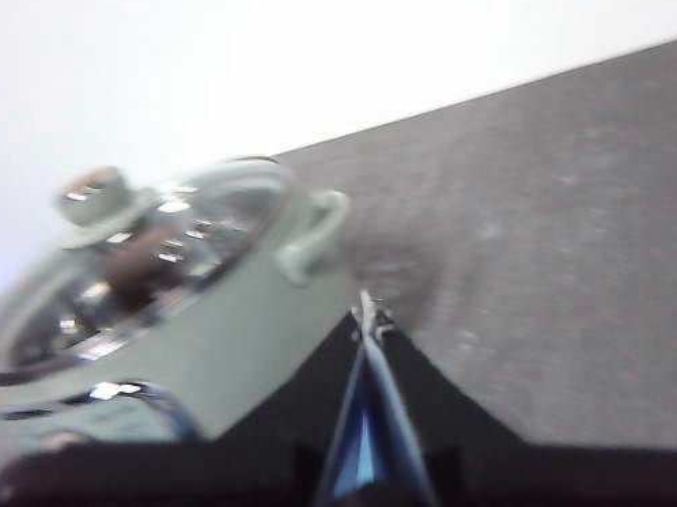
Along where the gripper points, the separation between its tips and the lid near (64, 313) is 0.297 metres.
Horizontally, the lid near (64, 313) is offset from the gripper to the left.
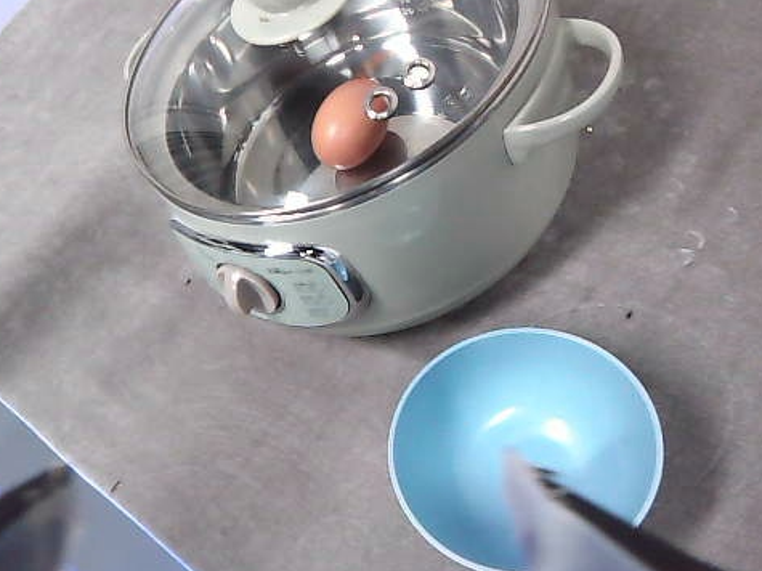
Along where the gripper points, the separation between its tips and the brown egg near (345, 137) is 0.332 metres.
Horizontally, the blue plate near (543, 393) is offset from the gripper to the right.
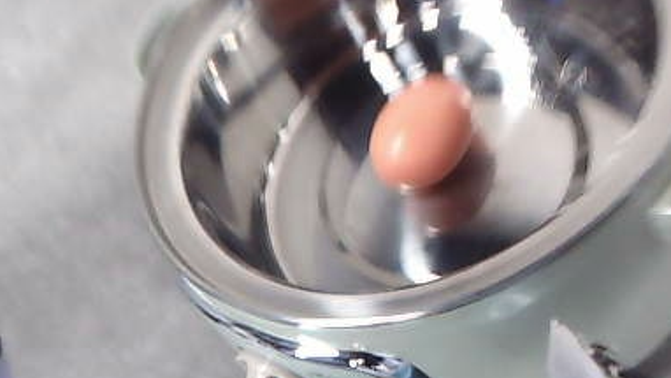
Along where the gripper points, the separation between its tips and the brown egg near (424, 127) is 0.226 metres.
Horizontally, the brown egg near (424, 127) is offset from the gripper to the right.
